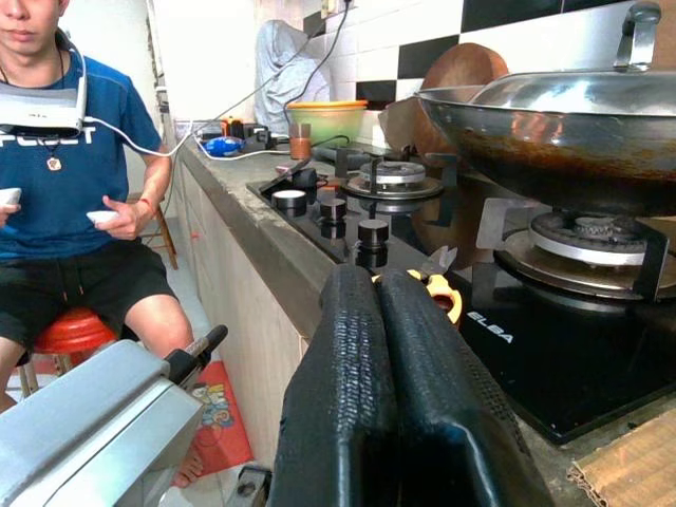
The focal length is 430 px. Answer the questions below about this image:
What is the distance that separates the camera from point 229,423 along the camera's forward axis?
4.182ft

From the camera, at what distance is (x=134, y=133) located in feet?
3.26

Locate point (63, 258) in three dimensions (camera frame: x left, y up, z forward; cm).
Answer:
(61.0, -2.2, 95.1)

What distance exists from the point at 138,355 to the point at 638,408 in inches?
10.81

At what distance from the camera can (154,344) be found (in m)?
0.92

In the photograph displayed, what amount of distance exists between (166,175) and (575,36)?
0.90m

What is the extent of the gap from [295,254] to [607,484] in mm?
361

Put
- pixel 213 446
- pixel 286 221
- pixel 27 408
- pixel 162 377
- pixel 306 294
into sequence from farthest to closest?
1. pixel 213 446
2. pixel 286 221
3. pixel 306 294
4. pixel 162 377
5. pixel 27 408

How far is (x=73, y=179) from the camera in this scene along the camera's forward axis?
910mm

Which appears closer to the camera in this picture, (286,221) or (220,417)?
(286,221)

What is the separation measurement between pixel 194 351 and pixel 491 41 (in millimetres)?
931

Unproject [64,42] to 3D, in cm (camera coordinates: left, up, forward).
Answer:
(56.6, 42.5, 88.7)

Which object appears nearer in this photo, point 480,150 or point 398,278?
point 398,278

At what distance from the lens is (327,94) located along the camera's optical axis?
5.118ft

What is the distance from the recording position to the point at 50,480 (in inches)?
3.08

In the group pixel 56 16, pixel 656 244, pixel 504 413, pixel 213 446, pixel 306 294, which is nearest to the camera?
pixel 504 413

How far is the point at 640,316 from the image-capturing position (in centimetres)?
35.1

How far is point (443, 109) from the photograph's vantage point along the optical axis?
366 millimetres

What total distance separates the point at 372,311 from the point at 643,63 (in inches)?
15.26

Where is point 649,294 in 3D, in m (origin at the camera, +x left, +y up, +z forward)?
(-0.255, -0.038, 0.352)

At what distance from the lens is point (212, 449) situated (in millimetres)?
1187

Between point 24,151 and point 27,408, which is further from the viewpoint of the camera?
point 24,151

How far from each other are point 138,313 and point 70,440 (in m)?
0.94
